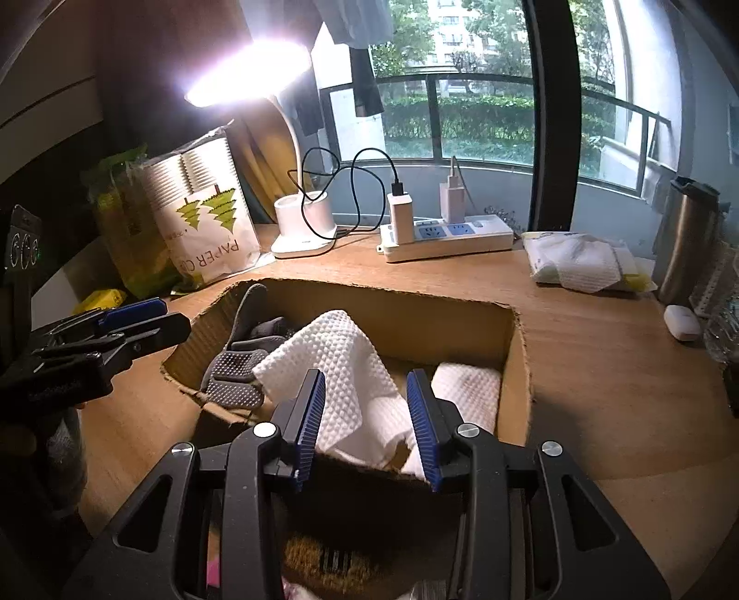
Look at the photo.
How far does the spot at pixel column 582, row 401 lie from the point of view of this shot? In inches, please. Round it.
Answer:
7 inches
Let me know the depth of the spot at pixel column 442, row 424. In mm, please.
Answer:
83 millimeters
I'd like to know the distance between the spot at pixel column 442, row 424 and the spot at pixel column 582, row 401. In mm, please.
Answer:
191 millimeters
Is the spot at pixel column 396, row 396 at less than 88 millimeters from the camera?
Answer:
No
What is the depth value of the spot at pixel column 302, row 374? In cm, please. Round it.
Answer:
19 centimeters
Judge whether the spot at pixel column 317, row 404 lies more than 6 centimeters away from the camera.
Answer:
Yes
